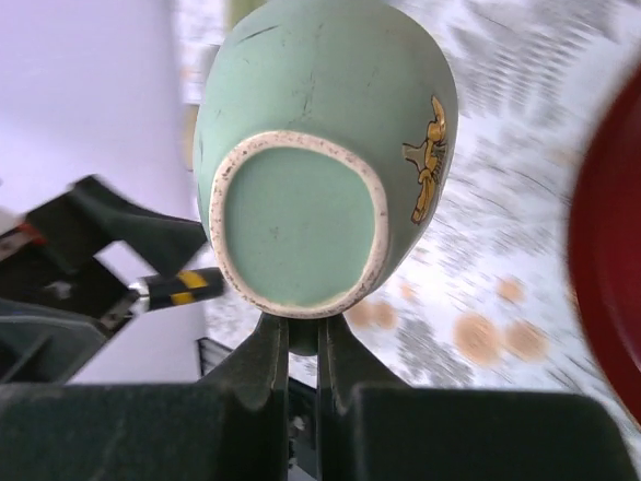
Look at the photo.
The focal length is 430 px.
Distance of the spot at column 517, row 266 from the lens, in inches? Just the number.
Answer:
12.4
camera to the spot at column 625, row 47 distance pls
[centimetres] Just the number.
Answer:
25.1
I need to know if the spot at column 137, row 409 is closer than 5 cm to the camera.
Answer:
yes
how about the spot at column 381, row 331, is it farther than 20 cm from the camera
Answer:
yes
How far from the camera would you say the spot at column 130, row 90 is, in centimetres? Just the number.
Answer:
82.2
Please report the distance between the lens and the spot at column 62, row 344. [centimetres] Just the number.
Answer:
21.0
